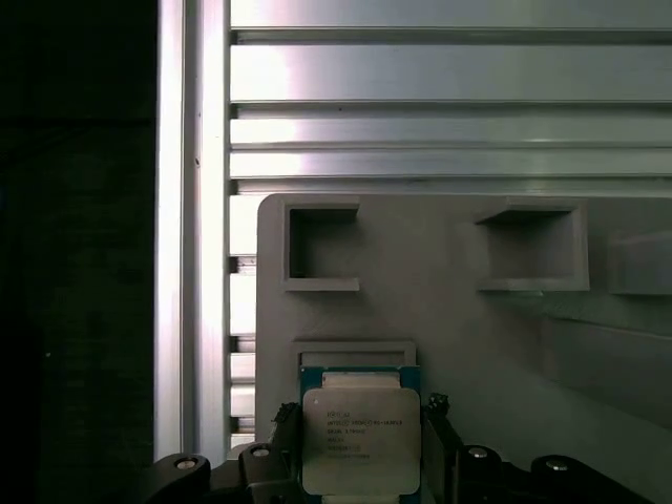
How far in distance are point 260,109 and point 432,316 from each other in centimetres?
13.8

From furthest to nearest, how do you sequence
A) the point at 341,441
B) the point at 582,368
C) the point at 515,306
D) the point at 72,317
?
the point at 72,317 > the point at 515,306 > the point at 582,368 > the point at 341,441

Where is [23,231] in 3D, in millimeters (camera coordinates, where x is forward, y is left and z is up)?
(1041, 787, 66)

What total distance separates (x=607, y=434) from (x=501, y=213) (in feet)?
0.414

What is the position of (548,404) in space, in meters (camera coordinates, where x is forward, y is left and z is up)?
(0.203, -0.105, -0.072)

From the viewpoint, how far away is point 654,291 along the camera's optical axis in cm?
18.2

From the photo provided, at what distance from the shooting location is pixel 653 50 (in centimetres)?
22.0

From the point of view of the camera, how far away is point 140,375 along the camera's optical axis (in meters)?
1.016

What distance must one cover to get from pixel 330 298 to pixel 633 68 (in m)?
0.202

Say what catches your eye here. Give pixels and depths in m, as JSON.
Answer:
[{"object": "cpu", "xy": [361, 440], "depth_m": 0.151}, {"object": "grey fixture block", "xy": [441, 316], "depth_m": 0.205}]

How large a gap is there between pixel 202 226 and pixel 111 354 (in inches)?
38.33

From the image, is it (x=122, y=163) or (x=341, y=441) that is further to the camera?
(x=122, y=163)

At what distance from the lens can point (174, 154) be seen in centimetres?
21.3

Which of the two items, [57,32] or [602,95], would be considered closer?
[602,95]

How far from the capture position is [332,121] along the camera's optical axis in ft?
0.712

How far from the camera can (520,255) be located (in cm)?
20.6

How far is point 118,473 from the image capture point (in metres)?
1.004

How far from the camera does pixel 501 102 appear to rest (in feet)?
0.714
